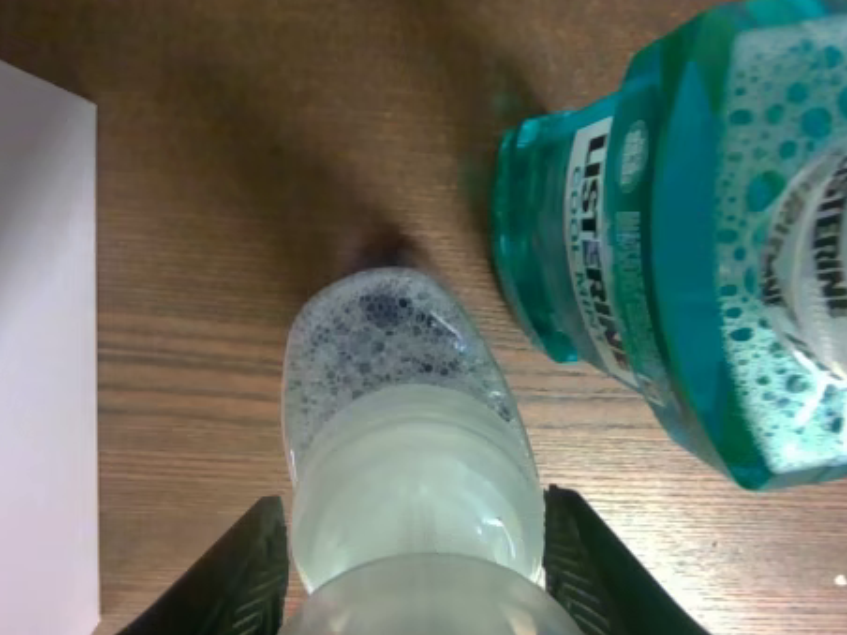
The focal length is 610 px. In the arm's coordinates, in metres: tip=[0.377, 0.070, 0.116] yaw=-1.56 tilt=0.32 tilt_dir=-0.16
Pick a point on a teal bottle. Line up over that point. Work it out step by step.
Teal bottle: at (641, 184)
Where the gripper would land: (374, 366)
Offset right in the image: about 0.040 m
Offset up in the image: about 0.054 m
Image right, in the arm's axes = (cos(yaw), sin(yaw)) = (cos(-1.56), sin(-1.56)) = (0.011, -1.000)
Image up, in the arm's axes = (-sin(yaw), cos(yaw)) = (1.000, 0.011)
Move = offset right * image right + offset up * image up = 0.040 * (0.011, -1.000) + 0.054 * (1.000, 0.011) = (0.054, -0.039) m
Target = tip + move = (0.377, 0.070) + (0.054, -0.039) = (0.431, 0.031) m
Length of the move = sqrt(0.054^2 + (-0.039)^2) = 0.067 m
Lined up before the move (within 0.02 m)? 0.067 >= 0.02, so no
